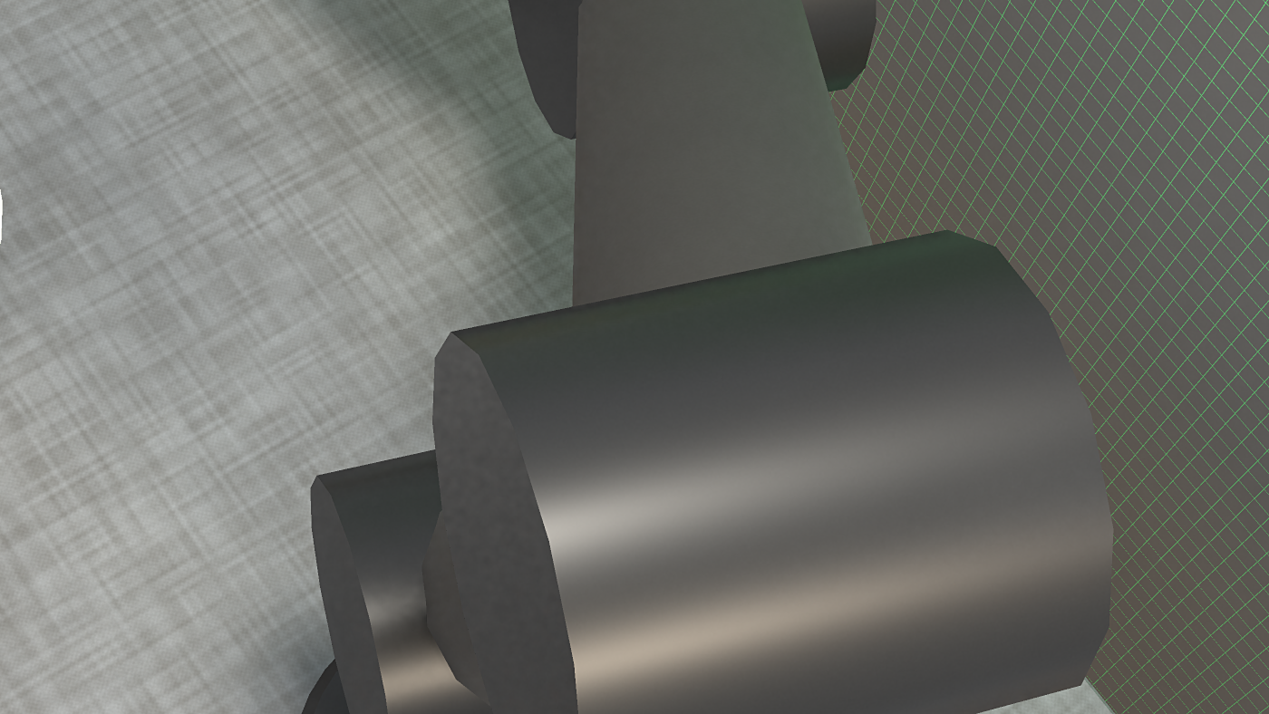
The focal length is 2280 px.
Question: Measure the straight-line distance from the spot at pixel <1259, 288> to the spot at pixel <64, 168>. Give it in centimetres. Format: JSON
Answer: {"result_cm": 41.8}

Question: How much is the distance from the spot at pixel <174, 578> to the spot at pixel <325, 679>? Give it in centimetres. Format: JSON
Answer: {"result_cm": 7.5}

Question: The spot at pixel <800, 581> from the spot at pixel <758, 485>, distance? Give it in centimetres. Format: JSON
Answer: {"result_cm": 1.6}

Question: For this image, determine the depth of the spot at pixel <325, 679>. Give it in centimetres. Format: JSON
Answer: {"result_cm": 71.6}

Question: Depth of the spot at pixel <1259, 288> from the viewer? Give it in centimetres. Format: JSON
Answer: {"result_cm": 72.9}

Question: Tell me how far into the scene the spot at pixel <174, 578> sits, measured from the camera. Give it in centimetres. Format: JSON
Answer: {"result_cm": 75.8}

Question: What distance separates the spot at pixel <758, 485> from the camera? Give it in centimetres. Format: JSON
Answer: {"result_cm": 34.3}

